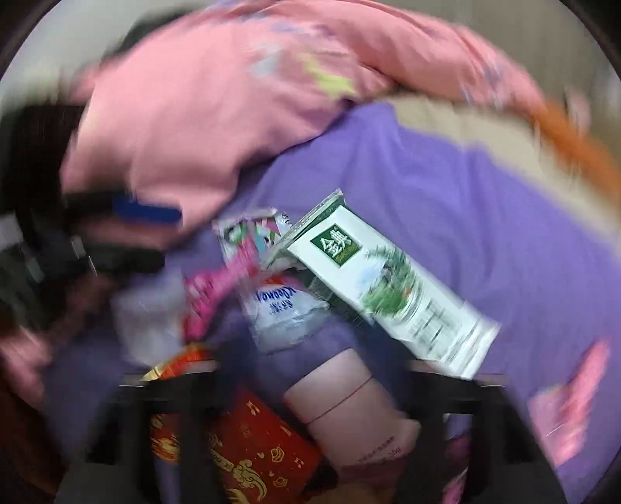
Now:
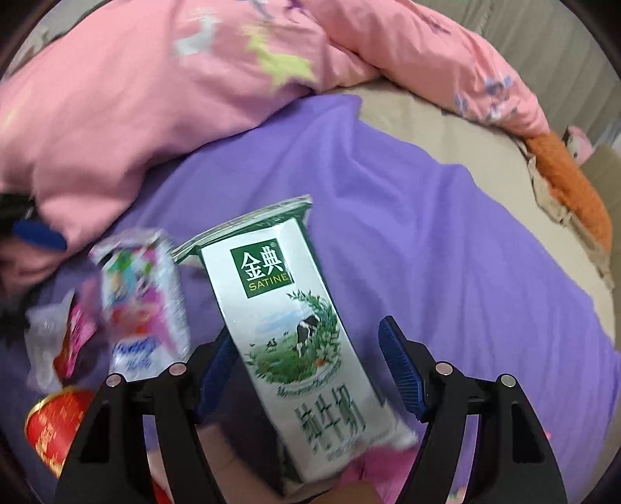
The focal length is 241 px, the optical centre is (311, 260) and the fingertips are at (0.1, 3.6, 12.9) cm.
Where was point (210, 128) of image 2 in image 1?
[290, 135]
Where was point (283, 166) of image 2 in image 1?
[357, 162]
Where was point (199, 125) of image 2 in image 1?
[283, 133]
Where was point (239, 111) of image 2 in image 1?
[307, 122]
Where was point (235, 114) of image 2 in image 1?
[304, 124]
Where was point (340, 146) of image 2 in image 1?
[394, 143]
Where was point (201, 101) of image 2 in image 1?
[280, 114]
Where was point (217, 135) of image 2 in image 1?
[295, 140]
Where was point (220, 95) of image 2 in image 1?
[292, 110]
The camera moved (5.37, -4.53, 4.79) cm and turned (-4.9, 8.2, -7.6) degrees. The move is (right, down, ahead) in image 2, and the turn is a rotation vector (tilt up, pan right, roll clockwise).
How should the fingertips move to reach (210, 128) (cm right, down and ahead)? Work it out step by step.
In image 1: (290, 135)
Lens distortion: too large to triangulate
Depth ≈ 18.0 cm
Right of the camera ≈ -9.1 cm
Down from the camera ≈ -12.0 cm
Offset = (right, down, depth) − fingertips = (-9.1, -12.0, 18.0) − (0.1, 3.6, 12.9) = (-9.2, -15.6, 5.1) cm
Between the fingers? no
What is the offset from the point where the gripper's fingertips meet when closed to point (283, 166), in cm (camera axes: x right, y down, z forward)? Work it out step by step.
In image 1: (357, 162)
Lens distortion: too large to triangulate
Depth ≈ 18.4 cm
Right of the camera ≈ -2.3 cm
Down from the camera ≈ -7.6 cm
Offset = (right, down, depth) − fingertips = (-2.3, -7.6, 18.4) − (0.1, 3.6, 12.9) = (-2.4, -11.2, 5.5) cm
Between the fingers? no
